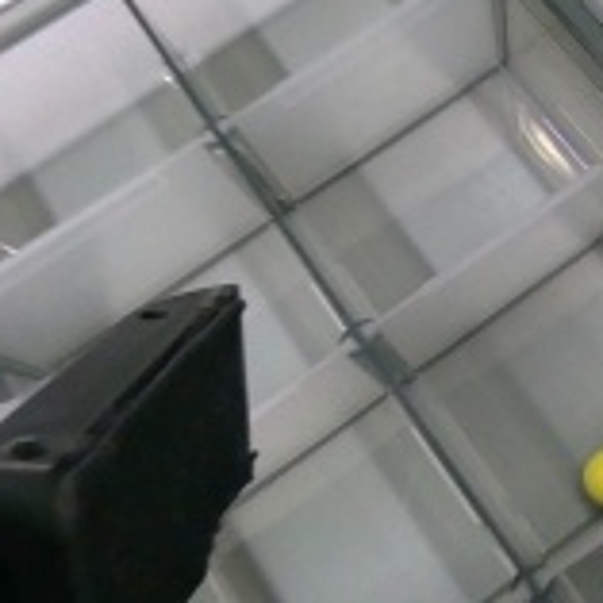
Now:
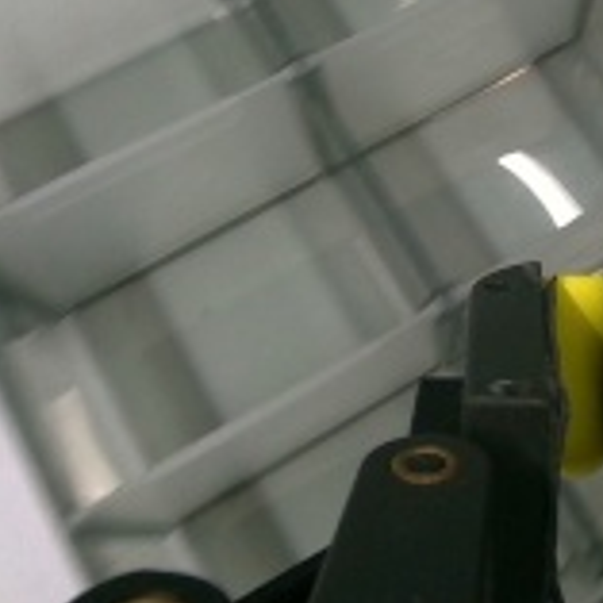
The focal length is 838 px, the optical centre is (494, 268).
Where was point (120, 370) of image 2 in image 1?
hidden
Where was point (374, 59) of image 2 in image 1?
[290, 113]
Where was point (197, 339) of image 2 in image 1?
hidden
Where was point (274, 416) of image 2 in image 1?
hidden
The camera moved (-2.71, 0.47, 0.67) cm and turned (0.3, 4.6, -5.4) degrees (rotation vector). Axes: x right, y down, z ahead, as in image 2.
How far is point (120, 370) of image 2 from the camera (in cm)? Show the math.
Same point in image 1: hidden, so can't triangulate
Depth by eye ≈ 16.4 cm
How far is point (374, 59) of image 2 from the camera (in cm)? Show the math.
Same point in image 1: (290, 113)
Lens distortion: small
Without the rotation = (290, 113) rotated by (-0.3, -4.6, 5.4) degrees = (233, 92)
Shift in x = 233 - 374 = -141 px
Pixels from centre = 233 - 494 = -261 px
Depth = (focal length · move right - pixels from centre · move ahead) / shift = (838 · (-2.71) - (-261) · 0.67) / (-141) = (-2270.98 - (-174.87)) / (-141) = -2096.11 / (-141) = 14.9 cm
